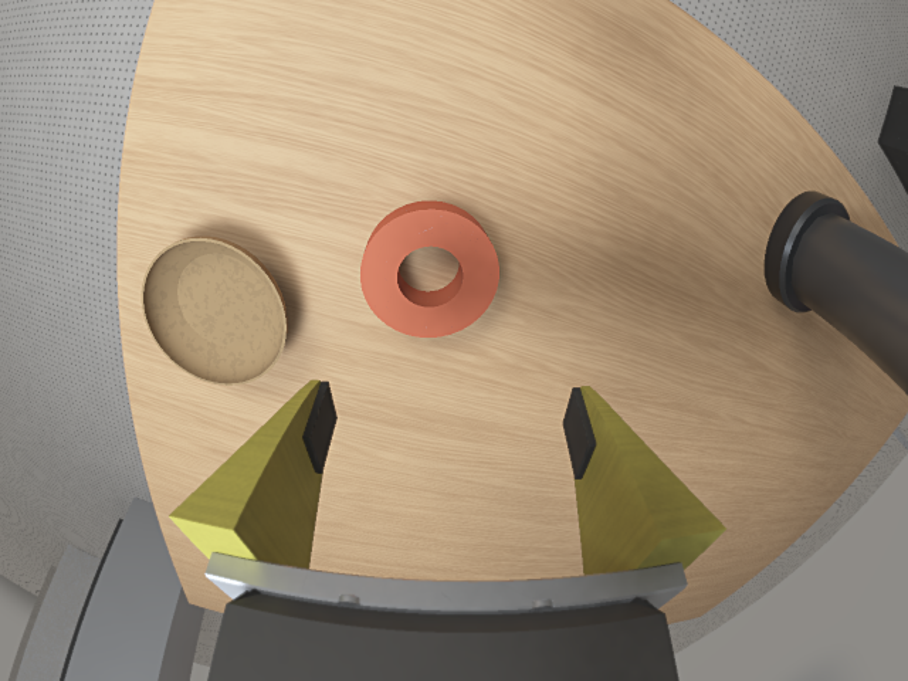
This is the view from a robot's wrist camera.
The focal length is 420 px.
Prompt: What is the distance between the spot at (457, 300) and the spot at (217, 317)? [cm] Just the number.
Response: 13.7

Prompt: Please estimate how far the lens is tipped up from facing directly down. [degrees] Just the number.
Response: 32

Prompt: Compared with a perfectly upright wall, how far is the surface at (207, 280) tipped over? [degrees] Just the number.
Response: 90

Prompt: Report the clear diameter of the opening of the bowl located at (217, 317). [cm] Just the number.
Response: 8.5

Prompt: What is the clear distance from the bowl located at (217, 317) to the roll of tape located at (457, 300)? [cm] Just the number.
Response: 4.1

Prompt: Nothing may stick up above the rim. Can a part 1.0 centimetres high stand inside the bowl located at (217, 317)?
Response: yes

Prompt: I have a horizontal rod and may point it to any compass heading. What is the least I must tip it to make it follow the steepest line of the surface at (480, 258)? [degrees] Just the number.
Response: 0

